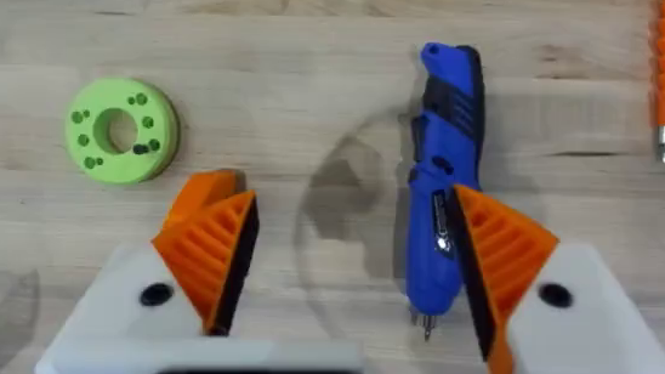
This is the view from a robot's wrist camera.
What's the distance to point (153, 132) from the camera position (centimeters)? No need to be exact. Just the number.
36

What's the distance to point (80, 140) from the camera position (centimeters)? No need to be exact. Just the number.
37

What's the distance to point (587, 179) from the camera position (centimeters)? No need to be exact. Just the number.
35

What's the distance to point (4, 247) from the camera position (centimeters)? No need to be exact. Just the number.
41

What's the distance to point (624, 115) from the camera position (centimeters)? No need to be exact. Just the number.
35

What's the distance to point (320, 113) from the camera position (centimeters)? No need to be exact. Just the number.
37

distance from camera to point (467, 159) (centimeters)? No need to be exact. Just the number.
32

